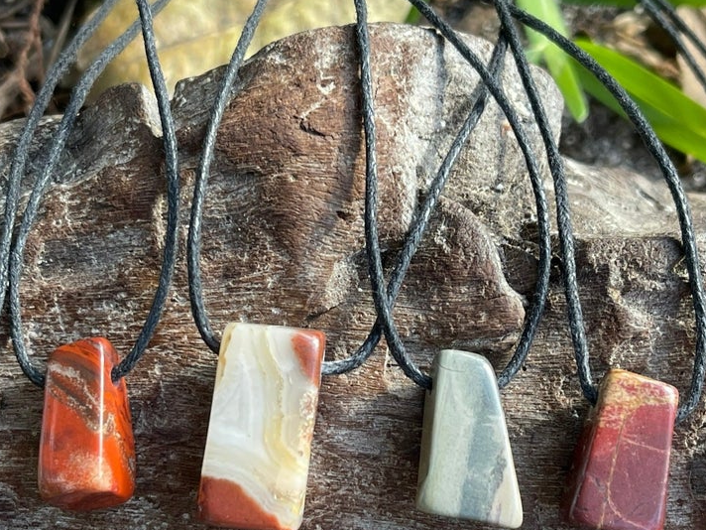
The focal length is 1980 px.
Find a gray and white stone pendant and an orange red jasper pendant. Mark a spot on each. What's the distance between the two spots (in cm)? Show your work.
Gray and white stone pendant: pixel (466, 446), depth ≈ 23.1 cm
Orange red jasper pendant: pixel (86, 429), depth ≈ 22.7 cm
Gap in the image plane ≈ 4.4 cm
Depth gap = 23.1 − 22.7 = 0.4 cm
Distance = √(gap in the image plane² + depth gap²) = √(4.4² + 0.4²) = 4.4 cm
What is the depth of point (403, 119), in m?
0.247
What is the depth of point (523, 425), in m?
0.241
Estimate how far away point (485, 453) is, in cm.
23.0
